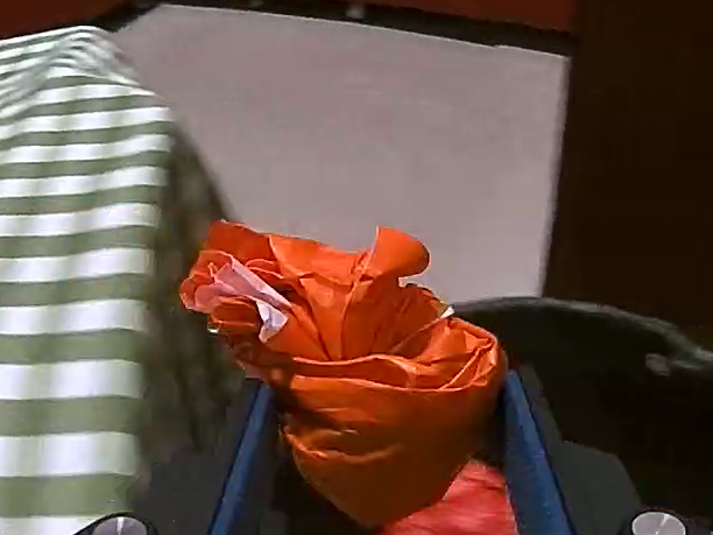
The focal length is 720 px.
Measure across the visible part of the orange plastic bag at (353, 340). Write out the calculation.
Actual span ≈ 5.2 cm
Endpoints: (280, 235), (451, 481)
Span in the image = √((451 − 280)² + (481 − 235)²) = 300 px
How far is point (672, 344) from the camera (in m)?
0.28
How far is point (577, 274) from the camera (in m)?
0.62
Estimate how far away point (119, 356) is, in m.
0.21
